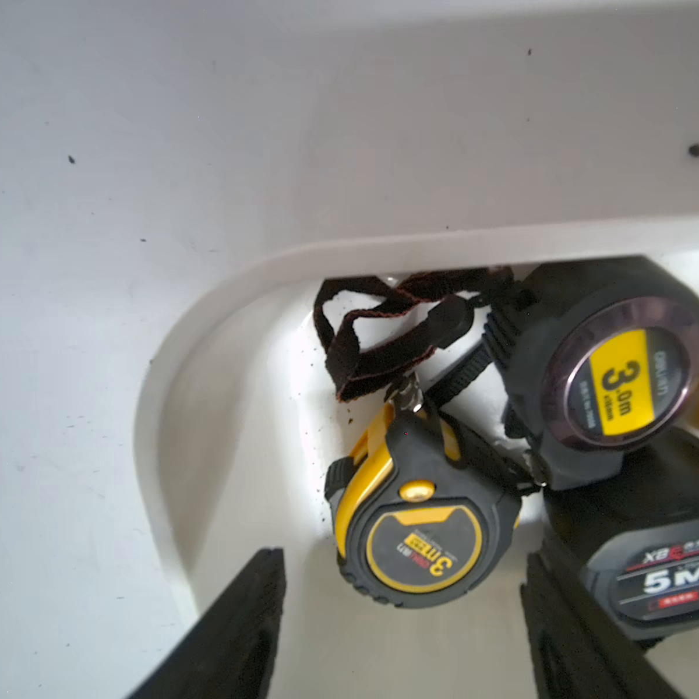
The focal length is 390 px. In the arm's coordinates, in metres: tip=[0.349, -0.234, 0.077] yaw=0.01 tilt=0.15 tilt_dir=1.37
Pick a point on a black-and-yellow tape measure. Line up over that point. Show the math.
Black-and-yellow tape measure: pixel (422, 493)
Spot straight below the gripper: (404, 488)
Offset right in the image ≈ 0.006 m
Offset up in the image ≈ -0.002 m
Image right, in the arm's axes = (cos(yaw), sin(yaw)) = (cos(0.01), sin(0.01)) = (1.000, 0.010)
Image up, in the arm's axes = (-sin(yaw), cos(yaw)) = (-0.010, 1.000)
Move = offset right × image right + offset up × image up = 0.006 × (1.000, 0.010) + (-0.002) × (-0.010, 1.000) = (0.006, -0.002) m
Target = tip + move = (0.349, -0.234) + (0.006, -0.002) = (0.355, -0.236) m
Distance to move = √(0.006² + (-0.002)²) = 0.006 m
Lined up before the move (within 0.02 m)? 0.006 < 0.02, so yes
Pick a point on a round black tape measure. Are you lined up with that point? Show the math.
Round black tape measure: pixel (600, 331)
Spot straight below the gripper: (404, 488)
Offset right in the image ≈ 0.050 m
Offset up in the image ≈ 0.048 m
Image right, in the arm's axes = (cos(yaw), sin(yaw)) = (cos(0.01), sin(0.01)) = (1.000, 0.010)
Image up, in the arm's axes = (-sin(yaw), cos(yaw)) = (-0.010, 1.000)
Move = offset right × image right + offset up × image up = 0.050 × (1.000, 0.010) + 0.048 × (-0.010, 1.000) = (0.050, 0.049) m
Target = tip + move = (0.349, -0.234) + (0.050, 0.049) = (0.399, -0.185) m
Distance to move = √(0.050² + 0.049²) = 0.070 m
Lined up (within 0.02 m)? 0.070 ≥ 0.02, so no
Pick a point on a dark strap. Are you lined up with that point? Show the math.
Dark strap: pixel (363, 372)
Spot straight below the gripper: (404, 488)
Offset right in the image ≈ -0.012 m
Offset up in the image ≈ 0.032 m
Image right, in the arm's axes = (cos(yaw), sin(yaw)) = (cos(0.01), sin(0.01)) = (1.000, 0.010)
Image up, in the arm's axes = (-sin(yaw), cos(yaw)) = (-0.010, 1.000)
Move = offset right × image right + offset up × image up = -0.012 × (1.000, 0.010) + 0.032 × (-0.010, 1.000) = (-0.012, 0.032) m
Target = tip + move = (0.349, -0.234) + (-0.012, 0.032) = (0.337, -0.202) m
Distance to move = √((-0.012)² + 0.032²) = 0.034 m
Lined up (within 0.02 m)? 0.034 ≥ 0.02, so no
